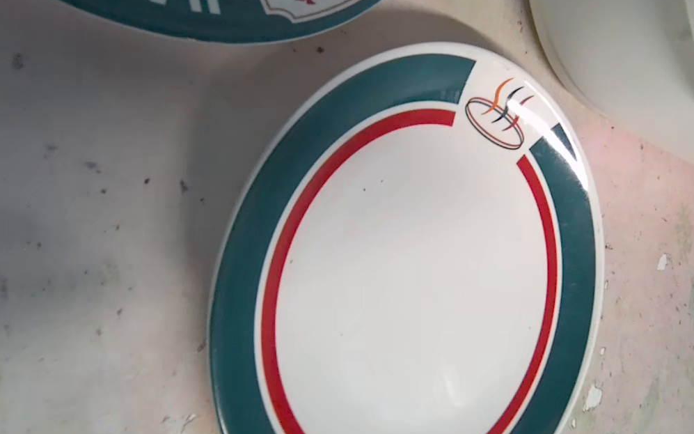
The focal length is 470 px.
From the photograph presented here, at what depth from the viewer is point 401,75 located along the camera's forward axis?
16.2 cm

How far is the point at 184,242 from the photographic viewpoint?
5.93 inches

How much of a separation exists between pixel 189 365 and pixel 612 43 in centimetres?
17.5

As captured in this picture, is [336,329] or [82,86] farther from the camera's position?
[336,329]

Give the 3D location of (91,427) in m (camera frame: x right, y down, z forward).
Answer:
(-0.070, 0.055, 0.144)

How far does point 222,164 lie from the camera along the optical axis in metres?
0.153

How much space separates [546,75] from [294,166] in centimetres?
13.6

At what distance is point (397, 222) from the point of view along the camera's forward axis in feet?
0.592

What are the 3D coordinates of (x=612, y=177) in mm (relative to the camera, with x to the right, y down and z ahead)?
(149, -20, 243)

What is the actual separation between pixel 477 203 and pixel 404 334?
0.060 meters

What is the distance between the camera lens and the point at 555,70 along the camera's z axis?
0.200 meters

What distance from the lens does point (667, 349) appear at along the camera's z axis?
283mm

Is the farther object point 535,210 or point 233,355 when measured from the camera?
point 535,210

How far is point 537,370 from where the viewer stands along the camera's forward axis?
212 mm

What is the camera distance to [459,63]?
0.557 feet

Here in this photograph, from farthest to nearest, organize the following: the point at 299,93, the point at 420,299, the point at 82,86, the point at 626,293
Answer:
the point at 626,293 > the point at 420,299 > the point at 299,93 > the point at 82,86

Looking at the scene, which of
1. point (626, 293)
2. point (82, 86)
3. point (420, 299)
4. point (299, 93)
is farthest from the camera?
point (626, 293)

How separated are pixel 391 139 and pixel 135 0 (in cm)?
8.8

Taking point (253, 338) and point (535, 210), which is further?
point (535, 210)

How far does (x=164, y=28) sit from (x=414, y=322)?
0.129 metres

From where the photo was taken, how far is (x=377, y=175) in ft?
0.573

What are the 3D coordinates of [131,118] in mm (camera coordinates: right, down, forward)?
(-59, -26, 141)
